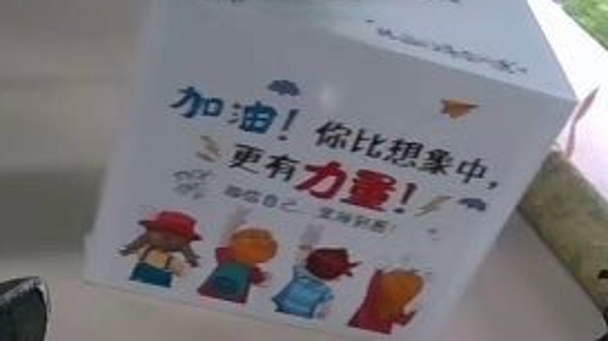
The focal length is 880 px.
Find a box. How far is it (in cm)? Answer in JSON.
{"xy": [330, 152], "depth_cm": 34.6}
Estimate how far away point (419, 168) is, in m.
0.346
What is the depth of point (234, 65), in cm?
32.6
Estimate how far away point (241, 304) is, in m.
0.398
